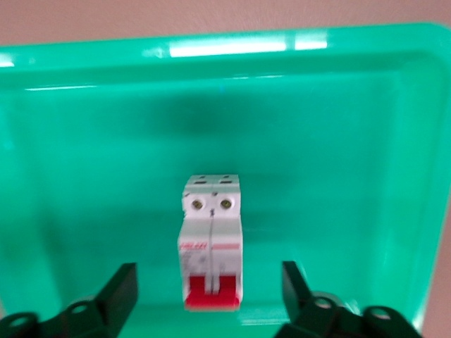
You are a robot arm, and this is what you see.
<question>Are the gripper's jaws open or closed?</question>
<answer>Open</answer>
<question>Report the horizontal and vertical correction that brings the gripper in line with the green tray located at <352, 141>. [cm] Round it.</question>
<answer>Move 11 centimeters to the right and 8 centimeters up.</answer>
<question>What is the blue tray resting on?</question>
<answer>The tray is green, and it rests on a pinkish-tan surface.</answer>
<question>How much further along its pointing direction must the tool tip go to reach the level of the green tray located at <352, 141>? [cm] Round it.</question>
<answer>5 centimeters.</answer>
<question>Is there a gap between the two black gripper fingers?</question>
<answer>Yes, the two black fingers are spread apart.</answer>
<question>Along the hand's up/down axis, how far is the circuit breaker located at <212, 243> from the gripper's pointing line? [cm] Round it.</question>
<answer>Shift 2 centimeters up to line up.</answer>
